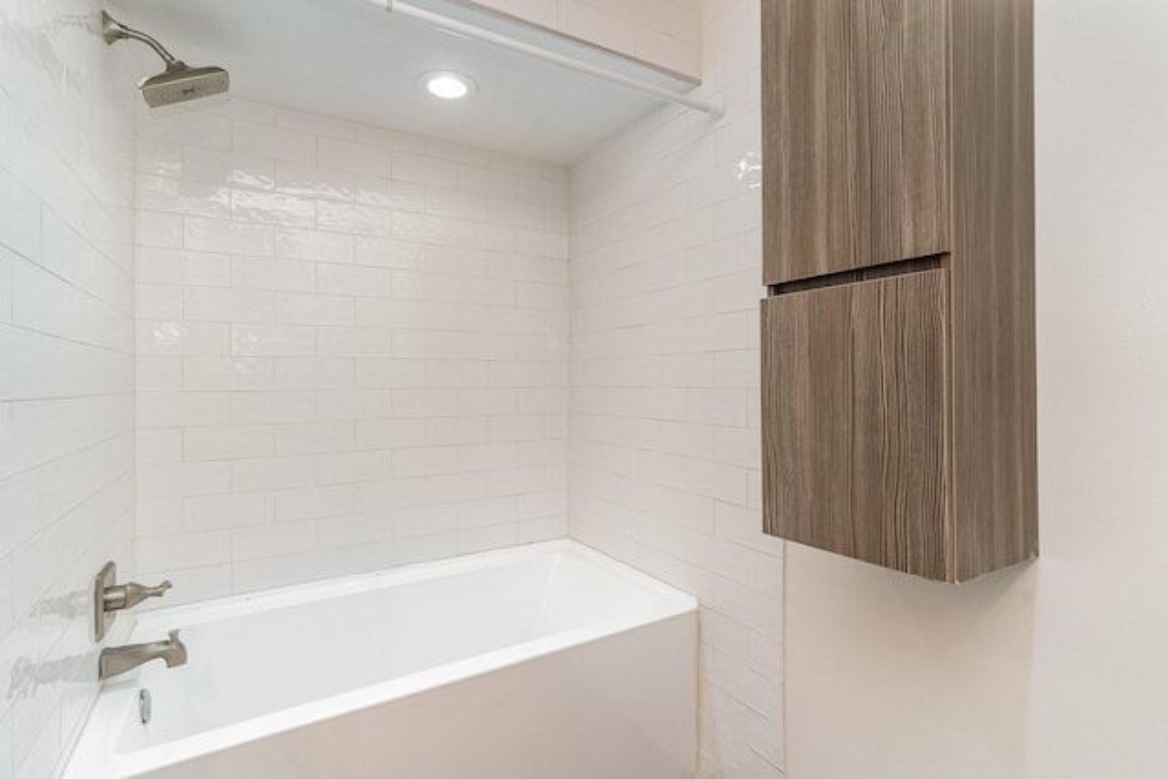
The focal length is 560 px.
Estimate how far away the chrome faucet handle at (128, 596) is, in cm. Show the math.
Edges: (94, 639), (171, 583)
Physical size ~ 24.2 cm
Apparent size = sqrt((171 - 94)**2 + (639 - 583)**2) = 95 px
Distance = focal length * physical size / apparent size = 560 * 24.2 / 95 = 142.7 cm
